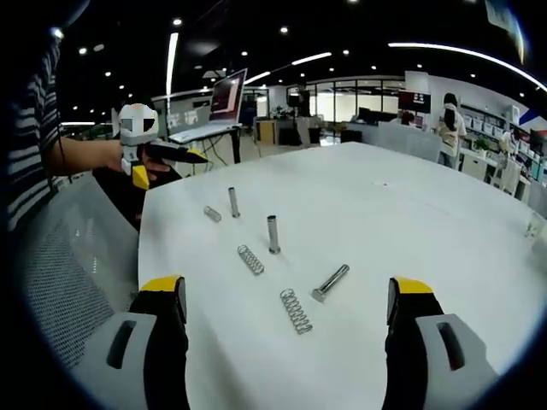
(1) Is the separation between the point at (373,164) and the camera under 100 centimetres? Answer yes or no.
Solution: yes
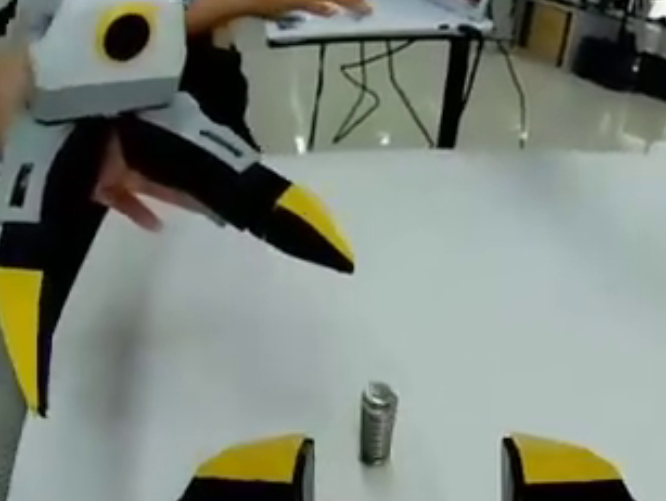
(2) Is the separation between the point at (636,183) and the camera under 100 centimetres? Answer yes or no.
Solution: yes
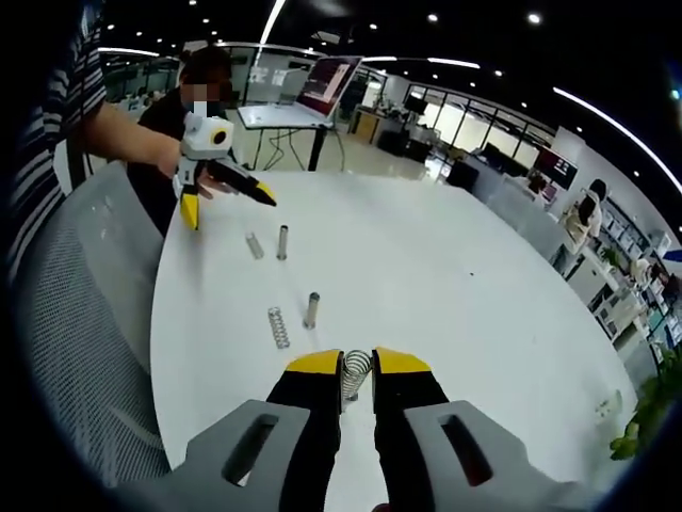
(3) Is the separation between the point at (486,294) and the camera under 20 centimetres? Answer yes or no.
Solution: no
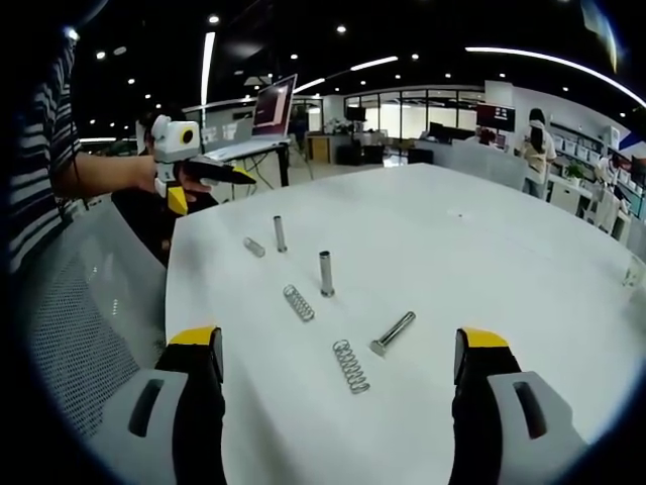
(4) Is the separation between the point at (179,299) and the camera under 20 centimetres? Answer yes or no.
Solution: no
